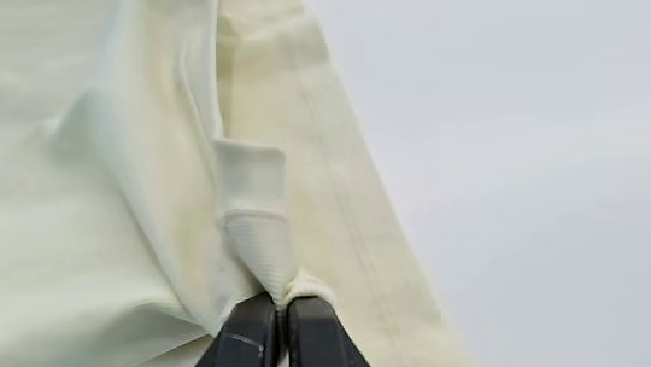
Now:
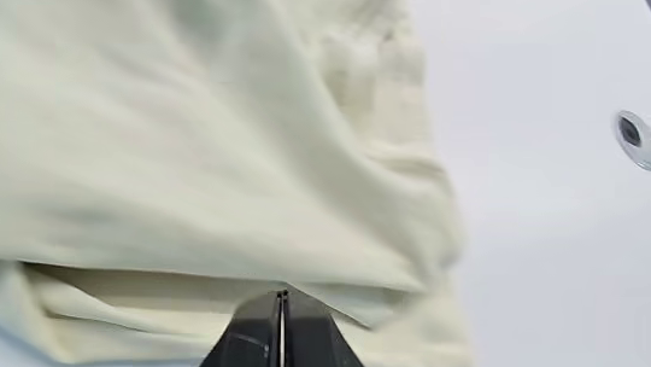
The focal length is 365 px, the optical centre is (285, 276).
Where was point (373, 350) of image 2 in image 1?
hidden
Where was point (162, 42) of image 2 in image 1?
[15, 88]
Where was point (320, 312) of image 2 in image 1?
on the gripper
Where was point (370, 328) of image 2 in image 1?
hidden
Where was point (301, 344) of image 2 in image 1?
on the gripper
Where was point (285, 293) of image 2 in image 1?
on the gripper
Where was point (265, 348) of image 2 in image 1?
on the gripper
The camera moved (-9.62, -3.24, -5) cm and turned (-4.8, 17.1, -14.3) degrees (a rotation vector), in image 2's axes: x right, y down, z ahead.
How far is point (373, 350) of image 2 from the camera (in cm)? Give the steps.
Match in image 1: hidden, so can't triangulate
Estimated depth ~ 17.2 cm
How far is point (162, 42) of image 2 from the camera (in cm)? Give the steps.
Match in image 1: (15, 88)
Lens distortion: small
Corrected for the turn = (15, 88) rotated by (4.8, -17.1, 14.3) degrees = (-145, -130)
Parallax in x = -145 - 162 = -307 px
Pixels from centre = -145 - 285 = -430 px
Depth = (focal length * move right - pixels from centre * move ahead) / parallax = (365 * (-9.62) - (-430) * (-5)) / (-307) = (-3511.3 - 2150) / (-307) = -5661.3 / (-307) = 18.4 cm
